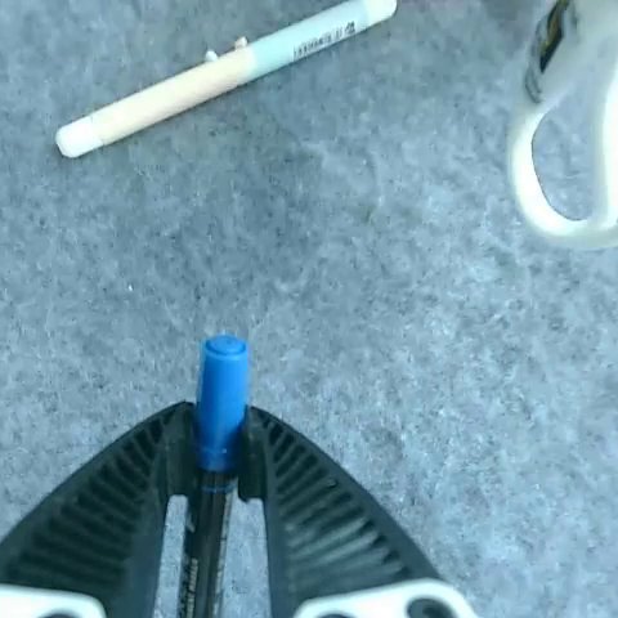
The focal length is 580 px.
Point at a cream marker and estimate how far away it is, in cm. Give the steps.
Pixel: (224, 77)
Endpoints: (219, 56), (234, 88)
Apparent size = sqrt((234 - 219)^2 + (88 - 56)^2) = 35 px
Actual size ≈ 1.3 cm
Depth = focal length * actual size / apparent size = 580 * 1.3 / 35 = 21.5 cm
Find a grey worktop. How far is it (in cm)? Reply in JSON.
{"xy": [377, 323], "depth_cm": 21.3}
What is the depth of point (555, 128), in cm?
23.1
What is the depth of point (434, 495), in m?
0.203
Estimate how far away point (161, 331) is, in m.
0.208
